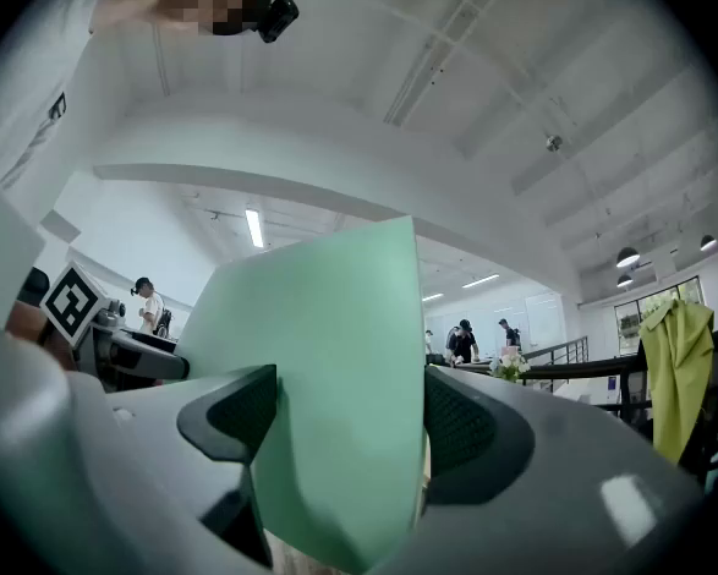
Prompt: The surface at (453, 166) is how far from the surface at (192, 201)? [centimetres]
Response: 404.9 cm

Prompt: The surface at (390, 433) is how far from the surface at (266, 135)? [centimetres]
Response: 176.9 cm

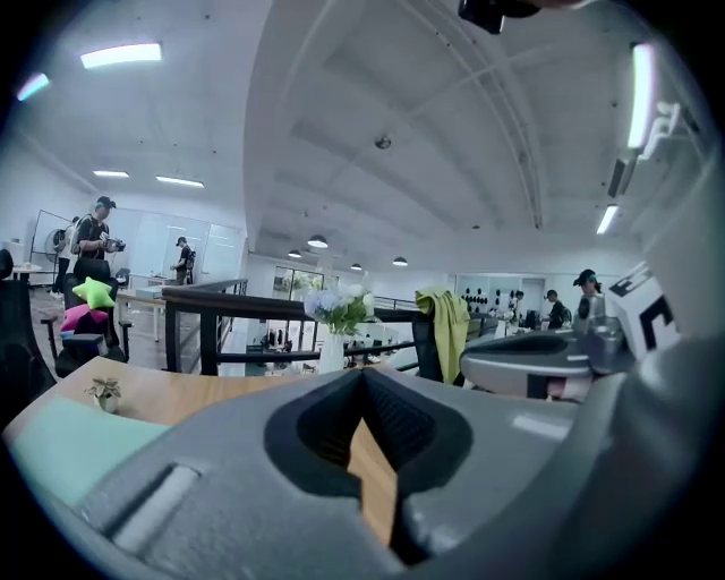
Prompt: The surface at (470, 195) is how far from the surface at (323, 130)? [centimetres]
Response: 348.9 cm

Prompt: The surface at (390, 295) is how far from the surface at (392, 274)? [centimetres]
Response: 96.4 cm

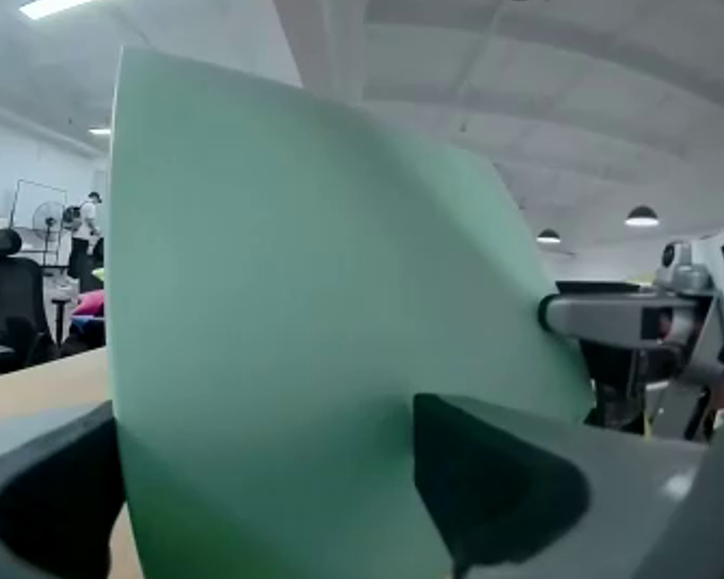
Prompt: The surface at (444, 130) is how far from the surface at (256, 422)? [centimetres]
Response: 605.0 cm

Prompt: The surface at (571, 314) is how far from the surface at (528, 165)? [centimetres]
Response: 677.5 cm

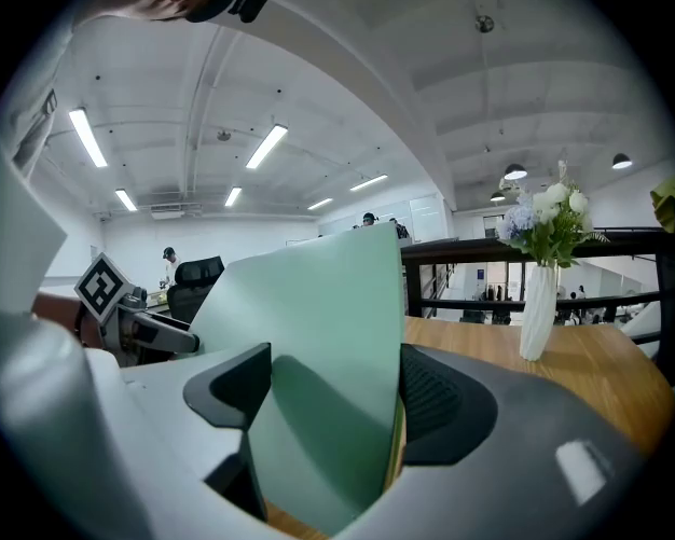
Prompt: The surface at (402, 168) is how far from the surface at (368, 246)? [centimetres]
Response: 592.5 cm

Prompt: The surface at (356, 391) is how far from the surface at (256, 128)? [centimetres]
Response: 384.8 cm

